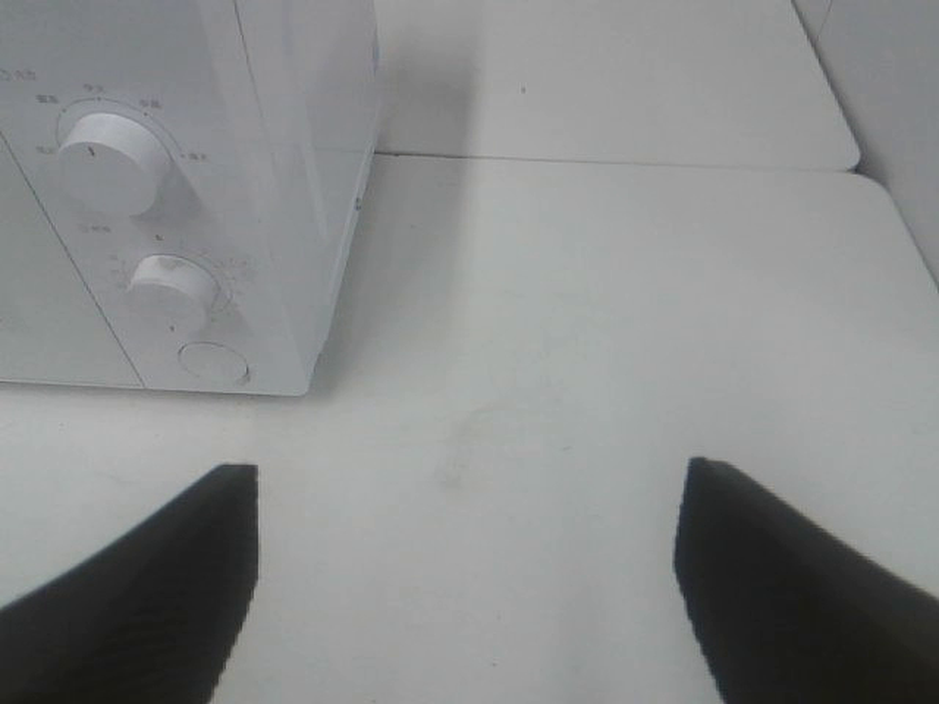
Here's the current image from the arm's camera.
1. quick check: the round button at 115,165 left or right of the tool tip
Left
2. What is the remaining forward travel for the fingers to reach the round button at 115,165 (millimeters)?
Approx. 176 millimeters
